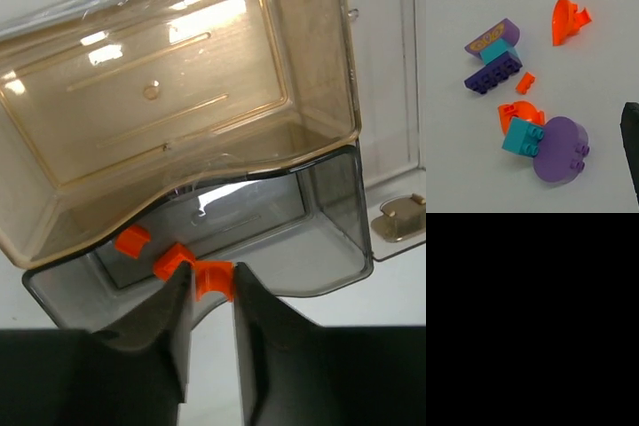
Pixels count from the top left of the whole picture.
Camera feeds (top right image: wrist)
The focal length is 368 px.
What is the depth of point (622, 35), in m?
0.39
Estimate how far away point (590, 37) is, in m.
0.41
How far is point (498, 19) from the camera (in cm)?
47.5
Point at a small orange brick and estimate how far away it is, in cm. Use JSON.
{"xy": [525, 84], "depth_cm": 42.0}
